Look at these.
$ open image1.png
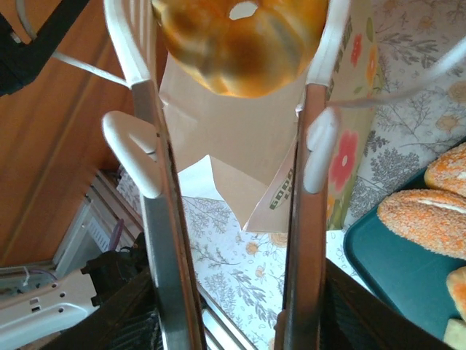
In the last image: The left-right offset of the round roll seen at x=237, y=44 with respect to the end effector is 0.1 cm to the left.
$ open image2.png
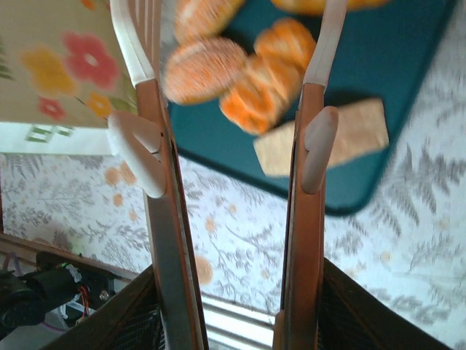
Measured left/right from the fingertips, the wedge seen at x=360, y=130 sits 11.2 cm to the right.
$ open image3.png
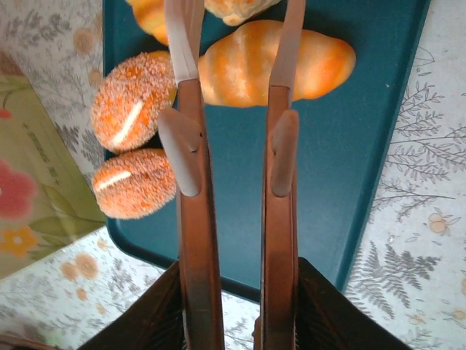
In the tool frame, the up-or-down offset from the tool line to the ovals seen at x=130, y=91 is 3.0 cm up.
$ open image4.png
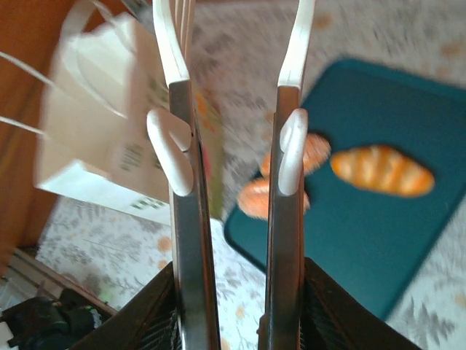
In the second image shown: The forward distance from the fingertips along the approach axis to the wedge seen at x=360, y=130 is 17.7 cm.
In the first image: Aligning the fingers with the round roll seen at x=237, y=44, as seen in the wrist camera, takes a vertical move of 6.9 cm up.
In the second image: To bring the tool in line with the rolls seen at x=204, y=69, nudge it left.
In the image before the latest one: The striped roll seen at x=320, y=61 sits 15.8 cm from the gripper's fingertips.
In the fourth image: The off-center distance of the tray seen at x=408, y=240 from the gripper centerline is 23.2 cm to the right.
